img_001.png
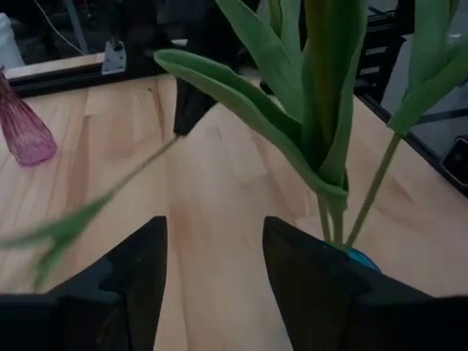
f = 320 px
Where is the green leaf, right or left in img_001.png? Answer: Right
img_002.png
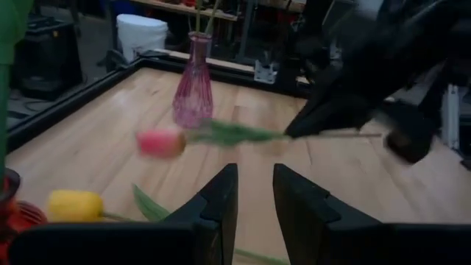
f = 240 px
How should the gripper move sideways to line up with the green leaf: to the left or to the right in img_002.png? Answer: Left
